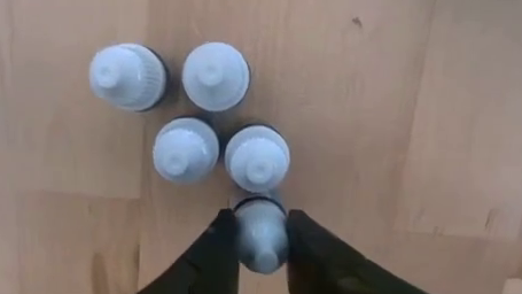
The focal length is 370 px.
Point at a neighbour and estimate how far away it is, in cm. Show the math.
Pixel: (257, 157)
Endpoints: (225, 159), (289, 159)
Span in pixels = 289 - 225 = 64 px
Physical span ≈ 1.6 cm
Distance = focal length * physical span / span in pixels = 370 * 1.6 / 64 = 9.2 cm
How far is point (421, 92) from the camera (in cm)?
12.6
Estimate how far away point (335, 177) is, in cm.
13.3
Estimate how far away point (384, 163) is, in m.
0.131
